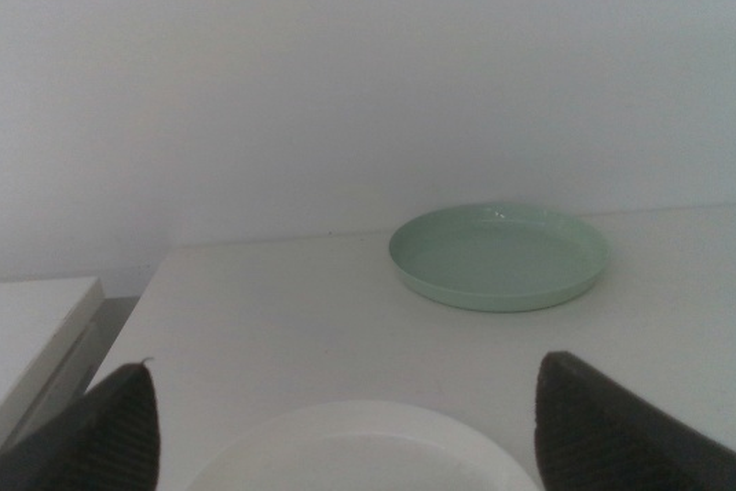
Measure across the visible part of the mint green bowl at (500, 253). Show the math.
Real size: about 18.1 cm
Edges: (391, 257), (608, 257)
Size in the image = 608 - 391 = 217 px
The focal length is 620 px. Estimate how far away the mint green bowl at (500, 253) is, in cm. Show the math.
Distance = focal length * real size / size in the image = 620 * 18.1 / 217 = 51.7 cm
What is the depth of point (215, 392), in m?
0.43
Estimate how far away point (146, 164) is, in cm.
62.2
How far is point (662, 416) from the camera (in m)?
0.09
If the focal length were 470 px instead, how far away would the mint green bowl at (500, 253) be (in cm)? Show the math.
Distance = focal length * real size / size in the image = 470 * 18.1 / 217 = 39.2 cm
